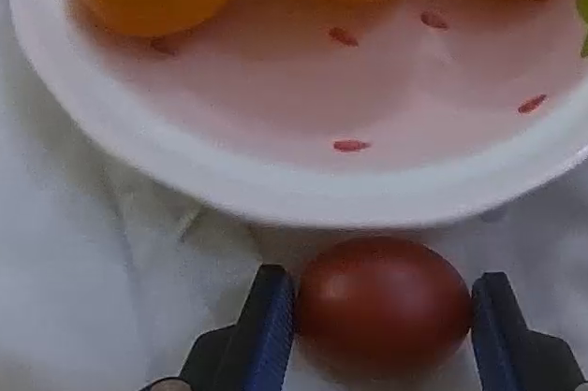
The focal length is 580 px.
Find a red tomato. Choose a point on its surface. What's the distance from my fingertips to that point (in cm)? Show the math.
Where the fingertips would meet: at (378, 292), depth ~ 13.1 cm
Red tomato: at (384, 307), depth ~ 11.4 cm
Ahead = object depth - fingertip depth = 11.4 - 13.1 = -1.7 cm
Right of the fingertips ~ 0.1 cm
Down from the fingertips ~ -0.1 cm
Distance = sqrt(ahead**2 + right**2 + down**2) = sqrt((-1.7)**2 + 0.1**2 + (-0.1)**2) = 1.7 cm
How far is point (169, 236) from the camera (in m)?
0.131
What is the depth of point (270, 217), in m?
0.114
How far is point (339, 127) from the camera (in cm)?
14.5
